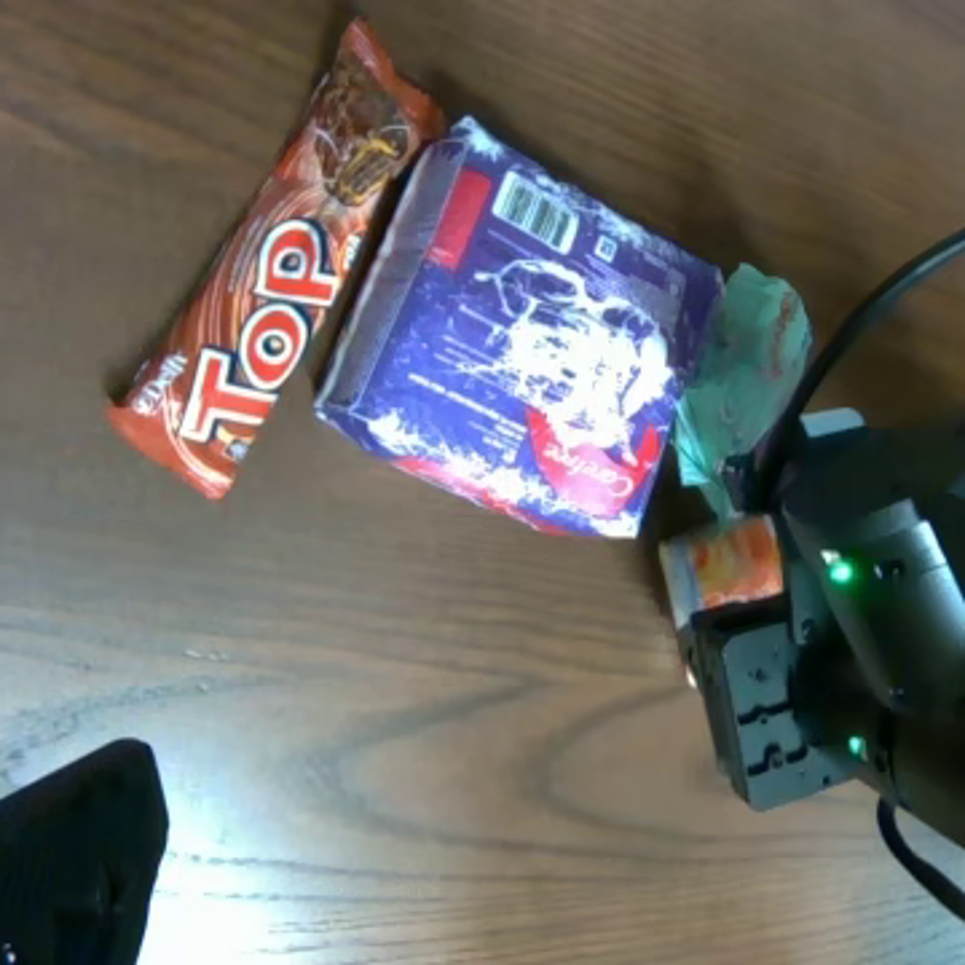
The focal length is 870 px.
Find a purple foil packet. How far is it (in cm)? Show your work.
Position in the image: (524, 333)
Opposite edges: (374, 266), (677, 403)
Size in the image = √((677 − 374)² + (403 − 266)²) = 333 px
Real size ≈ 12.7 cm
Depth = focal length × real size / size in the image = 870 × 12.7 / 333 = 33.2 cm
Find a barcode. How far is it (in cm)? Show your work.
Position in the image: (529, 210)
Opposite edges: (500, 192), (573, 232)
Size in the image = √((573 − 500)² + (232 − 192)²) = 83 px
Real size ≈ 3.0 cm
Depth = focal length × real size / size in the image = 870 × 3.0 / 83 = 31.4 cm
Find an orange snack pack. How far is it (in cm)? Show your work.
Position in the image: (188, 414)
Opposite edges: (161, 462), (399, 79)
Size in the image = √((399 − 161)² + (462 − 79)²) = 451 px
Real size ≈ 16.8 cm
Depth = focal length × real size / size in the image = 870 × 16.8 / 451 = 32.4 cm
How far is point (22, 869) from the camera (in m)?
0.07
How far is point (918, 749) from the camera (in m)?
0.24
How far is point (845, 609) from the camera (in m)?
0.22
